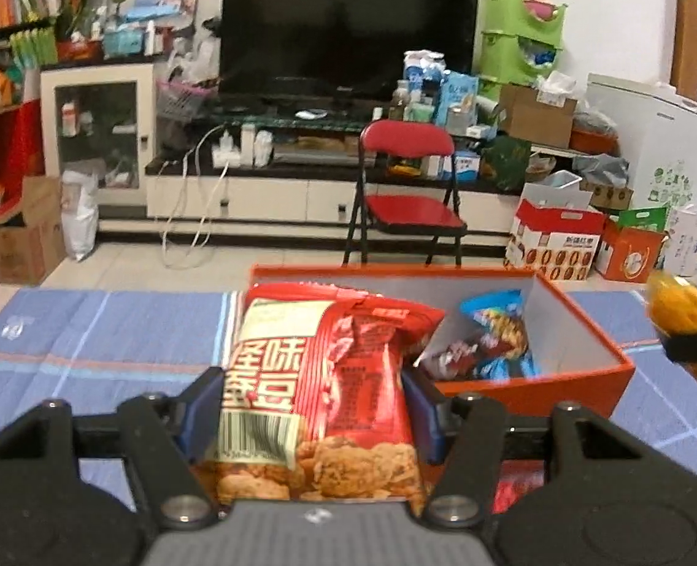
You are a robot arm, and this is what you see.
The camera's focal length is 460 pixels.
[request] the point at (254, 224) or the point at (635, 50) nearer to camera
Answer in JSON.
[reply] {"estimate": "point at (254, 224)"}
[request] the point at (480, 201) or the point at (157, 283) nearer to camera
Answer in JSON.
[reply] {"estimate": "point at (157, 283)"}
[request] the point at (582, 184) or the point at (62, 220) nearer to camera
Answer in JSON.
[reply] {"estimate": "point at (62, 220)"}
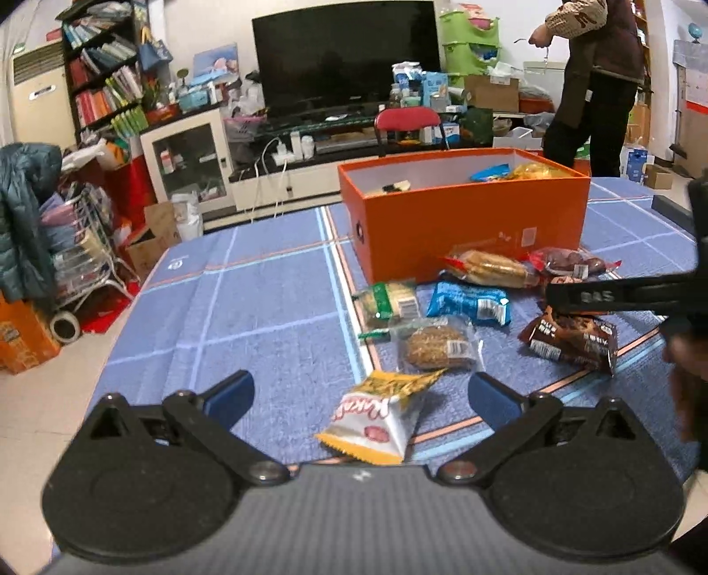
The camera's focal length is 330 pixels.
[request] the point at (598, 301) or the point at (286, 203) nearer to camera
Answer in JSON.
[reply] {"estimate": "point at (598, 301)"}
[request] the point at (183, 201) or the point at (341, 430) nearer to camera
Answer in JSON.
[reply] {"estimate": "point at (341, 430)"}
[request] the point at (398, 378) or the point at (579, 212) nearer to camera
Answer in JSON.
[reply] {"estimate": "point at (398, 378)"}
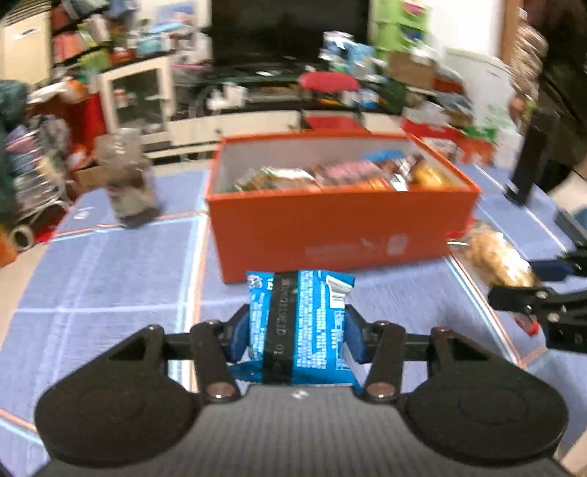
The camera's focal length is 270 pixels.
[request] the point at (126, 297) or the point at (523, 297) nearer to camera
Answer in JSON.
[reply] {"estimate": "point at (523, 297)"}
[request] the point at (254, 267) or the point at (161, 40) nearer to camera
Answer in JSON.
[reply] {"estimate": "point at (254, 267)"}
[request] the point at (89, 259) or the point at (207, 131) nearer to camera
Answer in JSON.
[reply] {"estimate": "point at (89, 259)"}
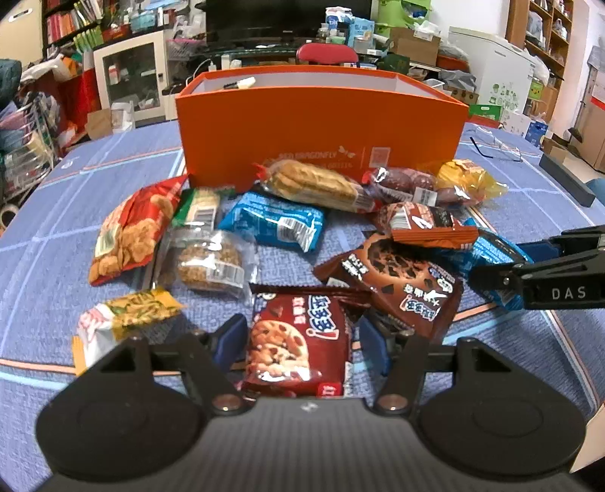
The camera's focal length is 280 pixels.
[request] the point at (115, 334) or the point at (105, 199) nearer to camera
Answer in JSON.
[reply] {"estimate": "point at (115, 334)"}
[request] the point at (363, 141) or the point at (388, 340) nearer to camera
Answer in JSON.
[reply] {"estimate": "point at (388, 340)"}
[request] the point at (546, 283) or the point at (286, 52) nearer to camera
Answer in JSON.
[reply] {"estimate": "point at (546, 283)"}
